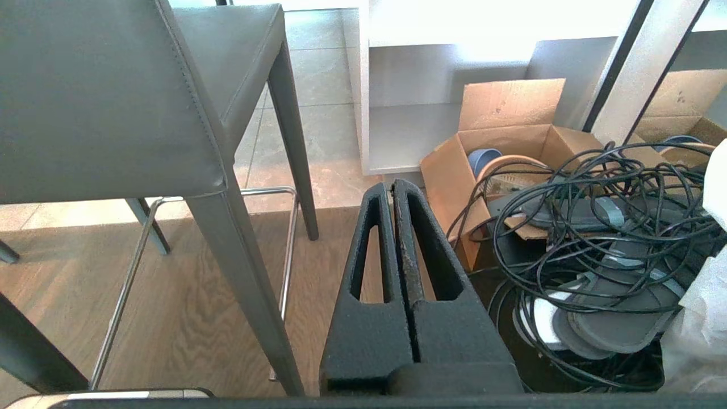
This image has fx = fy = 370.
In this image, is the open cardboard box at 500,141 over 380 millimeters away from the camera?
Yes.
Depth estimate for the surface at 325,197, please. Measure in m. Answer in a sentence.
The surface at 325,197 sits 1.065 meters from the camera.
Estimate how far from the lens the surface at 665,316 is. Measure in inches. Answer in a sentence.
The distance between the lens and the surface at 665,316 is 17.7 inches.
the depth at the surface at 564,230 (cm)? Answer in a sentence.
In this image, the depth of the surface at 564,230 is roughly 52.9 centimeters.
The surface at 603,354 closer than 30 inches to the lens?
Yes.
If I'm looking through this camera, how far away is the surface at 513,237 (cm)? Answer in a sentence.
The depth of the surface at 513,237 is 59.8 centimeters.
